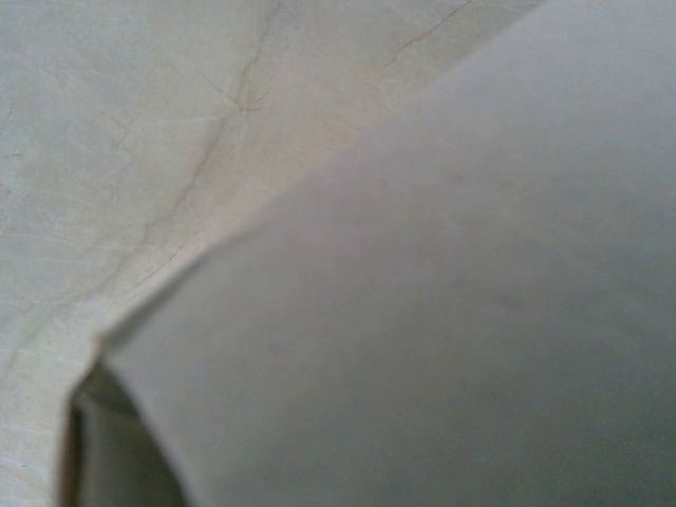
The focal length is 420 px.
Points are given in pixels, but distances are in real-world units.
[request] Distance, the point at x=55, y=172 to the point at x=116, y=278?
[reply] approx. 0.056 m
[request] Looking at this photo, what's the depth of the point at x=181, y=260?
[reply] approx. 0.193 m
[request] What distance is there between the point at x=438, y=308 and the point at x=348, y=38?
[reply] approx. 0.125 m
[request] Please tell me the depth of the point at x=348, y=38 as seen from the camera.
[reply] approx. 0.184 m
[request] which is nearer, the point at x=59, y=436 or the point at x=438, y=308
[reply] the point at x=438, y=308
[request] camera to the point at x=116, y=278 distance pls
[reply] approx. 0.194 m
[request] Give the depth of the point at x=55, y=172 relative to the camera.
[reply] approx. 0.191 m
